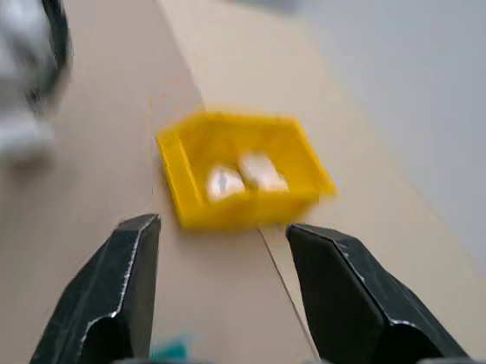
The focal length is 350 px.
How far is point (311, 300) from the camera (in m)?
0.085
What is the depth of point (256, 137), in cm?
40.8
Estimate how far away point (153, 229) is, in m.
0.086
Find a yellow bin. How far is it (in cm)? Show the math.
Pixel: (210, 139)
Opposite edges: (240, 115), (255, 226)
Apparent size = sqrt((255 - 240)^2 + (226 - 115)^2) = 112 px
Physical size: about 12.3 cm
Depth = focal length * physical size / apparent size = 350 * 12.3 / 112 = 38.4 cm
